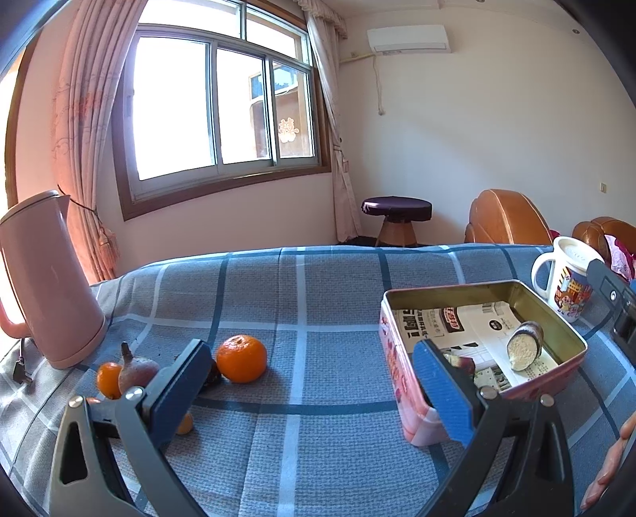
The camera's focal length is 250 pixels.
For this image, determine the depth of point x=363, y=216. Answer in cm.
About 245.9 cm.

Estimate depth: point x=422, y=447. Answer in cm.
12.9 cm from the camera.

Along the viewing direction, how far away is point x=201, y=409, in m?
Its depth is about 0.172 m.

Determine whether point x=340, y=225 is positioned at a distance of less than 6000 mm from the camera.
yep

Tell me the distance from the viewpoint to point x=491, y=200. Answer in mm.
1068 mm or so.

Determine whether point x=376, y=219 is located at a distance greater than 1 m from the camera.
yep

